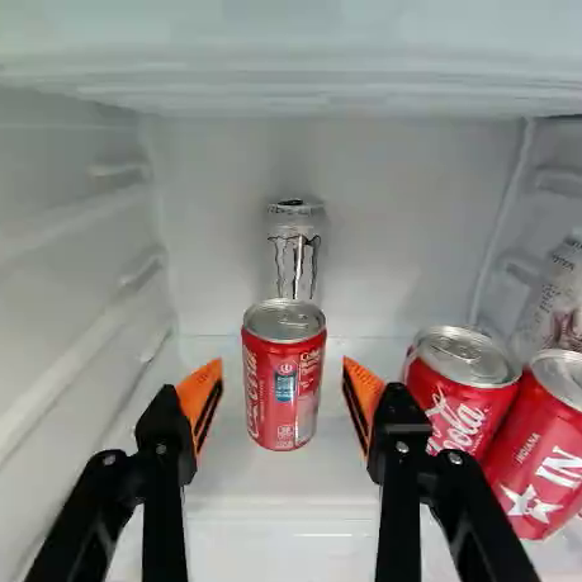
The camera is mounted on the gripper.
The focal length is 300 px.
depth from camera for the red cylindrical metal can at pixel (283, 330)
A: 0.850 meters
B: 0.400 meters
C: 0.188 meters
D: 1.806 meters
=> C
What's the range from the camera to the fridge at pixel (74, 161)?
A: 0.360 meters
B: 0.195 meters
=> B
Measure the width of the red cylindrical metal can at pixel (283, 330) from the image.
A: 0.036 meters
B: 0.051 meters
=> B
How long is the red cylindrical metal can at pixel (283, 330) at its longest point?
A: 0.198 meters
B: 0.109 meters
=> B
